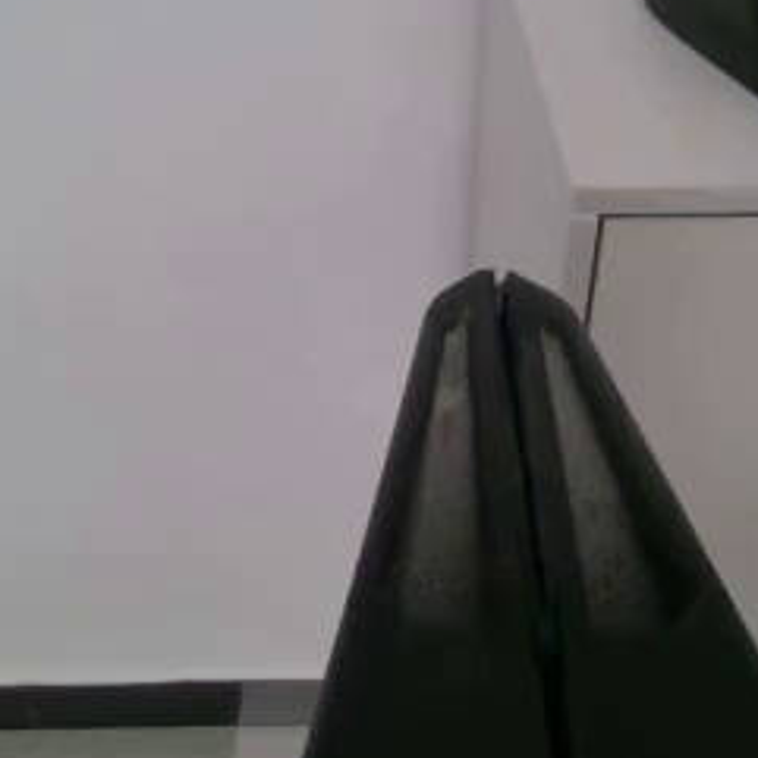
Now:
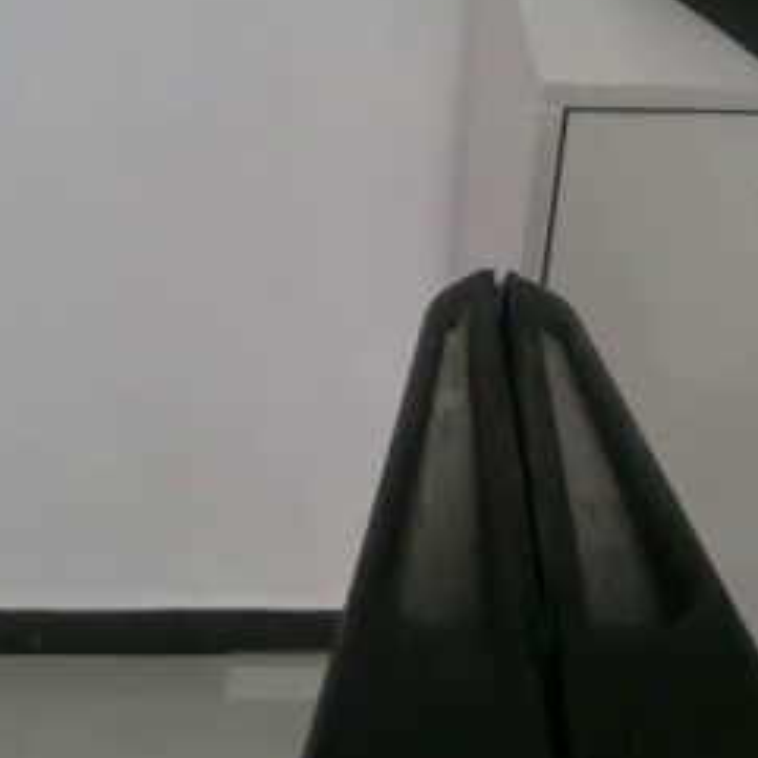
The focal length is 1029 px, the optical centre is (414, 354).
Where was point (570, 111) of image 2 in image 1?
[607, 218]
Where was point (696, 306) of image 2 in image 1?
[751, 424]
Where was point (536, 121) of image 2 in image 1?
[567, 223]
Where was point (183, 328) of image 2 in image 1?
[177, 400]
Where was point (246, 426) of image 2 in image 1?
[247, 498]
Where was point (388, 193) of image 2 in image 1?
[395, 256]
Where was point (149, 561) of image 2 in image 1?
[147, 636]
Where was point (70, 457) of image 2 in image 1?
[60, 533]
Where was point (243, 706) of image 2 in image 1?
out of view
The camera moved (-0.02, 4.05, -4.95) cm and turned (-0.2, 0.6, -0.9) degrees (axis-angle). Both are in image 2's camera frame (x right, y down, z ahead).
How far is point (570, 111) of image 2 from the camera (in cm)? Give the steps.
Same point in image 1: (607, 218)
Lens distortion: small
With the camera's turn undone = (607, 218) rotated by (0.2, -0.6, 0.9) degrees = (598, 218)
Shift in y = 218 - 111 = 107 px
Pixels from centre = 218 - 354 = -136 px
Depth = (focal length * move down - pixels from centre * move ahead) / shift = (1029 * 4.05 - (-136) * (-4.95)) / 107 = (4167.45 - 673.2) / 107 = 3494.25 / 107 = 32.7 cm
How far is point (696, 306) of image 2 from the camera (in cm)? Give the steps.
Same point in image 1: (751, 424)
Lens distortion: small
With the camera's turn undone = (751, 424) rotated by (0.2, -0.6, 0.9) degrees = (738, 425)
Shift in y = 425 - 306 = 119 px
Pixels from centre = 425 - 354 = 71 px
Depth = (focal length * move down - pixels from centre * move ahead) / shift = (1029 * 4.05 - 71 * (-4.95)) / 119 = (4167.45 - (-351.45)) / 119 = 4518.9 / 119 = 38.0 cm
